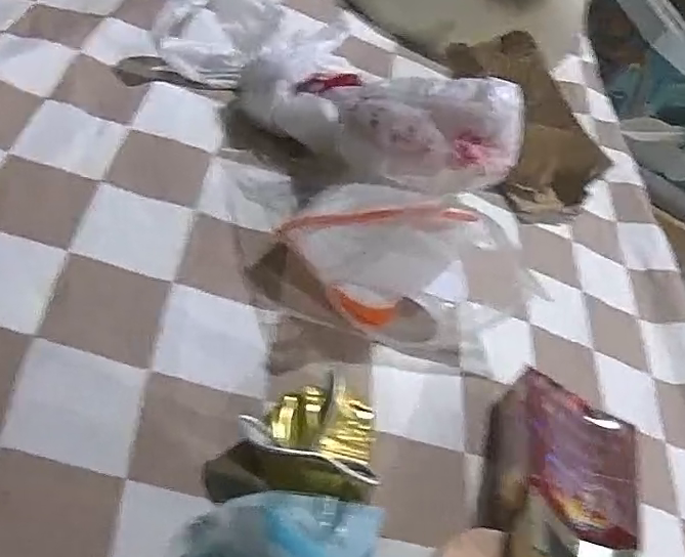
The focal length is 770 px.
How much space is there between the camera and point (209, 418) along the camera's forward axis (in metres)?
0.235

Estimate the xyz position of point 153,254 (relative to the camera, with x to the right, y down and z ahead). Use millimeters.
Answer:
(-68, -10, 272)

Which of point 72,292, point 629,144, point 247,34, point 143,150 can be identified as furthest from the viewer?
point 629,144

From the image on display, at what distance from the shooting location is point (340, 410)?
244mm

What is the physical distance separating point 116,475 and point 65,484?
1.6cm

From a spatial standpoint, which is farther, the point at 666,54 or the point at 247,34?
the point at 666,54

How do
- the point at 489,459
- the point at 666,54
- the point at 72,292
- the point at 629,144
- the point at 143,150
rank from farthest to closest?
the point at 629,144
the point at 666,54
the point at 143,150
the point at 489,459
the point at 72,292

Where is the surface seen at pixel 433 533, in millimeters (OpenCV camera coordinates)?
(30, 84, 242)

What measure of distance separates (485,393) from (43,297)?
0.171 meters

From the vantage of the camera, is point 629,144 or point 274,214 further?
point 629,144

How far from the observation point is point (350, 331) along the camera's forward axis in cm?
28.8

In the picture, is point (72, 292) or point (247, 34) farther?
point (247, 34)

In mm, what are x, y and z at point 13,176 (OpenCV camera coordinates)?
(-121, -44, 268)

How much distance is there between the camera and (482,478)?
10.54 inches

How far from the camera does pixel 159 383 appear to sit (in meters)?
0.236

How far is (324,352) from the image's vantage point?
275mm

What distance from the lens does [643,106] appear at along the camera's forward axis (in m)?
1.070

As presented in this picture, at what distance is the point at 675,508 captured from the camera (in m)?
0.306

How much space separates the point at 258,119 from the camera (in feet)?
1.122

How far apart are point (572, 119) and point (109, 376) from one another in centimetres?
32.6

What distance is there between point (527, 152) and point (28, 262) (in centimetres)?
26.4

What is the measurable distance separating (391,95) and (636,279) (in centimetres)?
19.4

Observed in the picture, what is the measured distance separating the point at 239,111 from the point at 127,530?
0.216m
